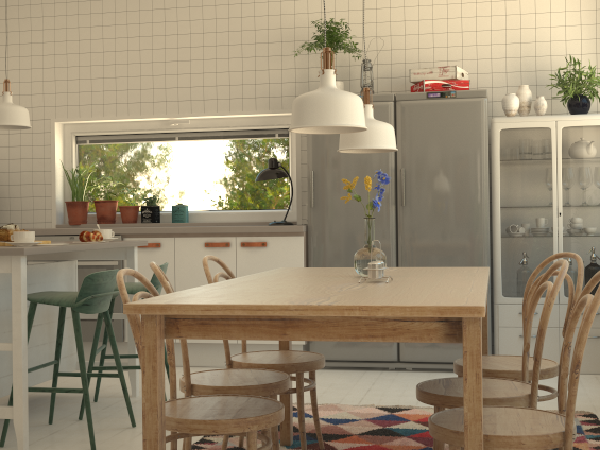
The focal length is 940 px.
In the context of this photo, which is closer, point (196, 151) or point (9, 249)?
point (9, 249)

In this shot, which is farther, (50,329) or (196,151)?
(196,151)

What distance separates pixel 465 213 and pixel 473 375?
3660 mm

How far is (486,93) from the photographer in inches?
230

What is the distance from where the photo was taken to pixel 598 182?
227 inches

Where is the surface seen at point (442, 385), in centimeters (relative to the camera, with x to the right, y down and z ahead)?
(46, 52, 308)

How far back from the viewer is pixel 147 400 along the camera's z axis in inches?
96.1

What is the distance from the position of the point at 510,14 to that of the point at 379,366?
2496 mm

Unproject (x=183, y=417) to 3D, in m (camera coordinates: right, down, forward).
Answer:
(-0.33, 0.54, 2.62)

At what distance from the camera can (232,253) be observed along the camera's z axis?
20.1 ft

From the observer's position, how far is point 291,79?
6.61 metres

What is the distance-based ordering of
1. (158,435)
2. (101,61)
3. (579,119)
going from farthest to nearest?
(101,61) → (579,119) → (158,435)

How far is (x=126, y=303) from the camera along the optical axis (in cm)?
263

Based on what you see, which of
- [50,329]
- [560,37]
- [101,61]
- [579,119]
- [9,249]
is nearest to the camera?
[9,249]

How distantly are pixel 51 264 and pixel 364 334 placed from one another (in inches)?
117

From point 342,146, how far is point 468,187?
2504 mm

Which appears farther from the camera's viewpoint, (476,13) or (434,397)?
(476,13)

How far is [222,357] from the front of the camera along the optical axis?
6.20 m

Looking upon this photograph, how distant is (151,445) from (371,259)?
1.01 metres

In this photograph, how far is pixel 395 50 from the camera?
21.2 ft

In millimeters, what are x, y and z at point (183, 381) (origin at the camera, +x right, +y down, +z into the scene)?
(-398, 533, 3203)

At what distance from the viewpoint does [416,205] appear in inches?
233

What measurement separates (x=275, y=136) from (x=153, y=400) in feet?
14.8
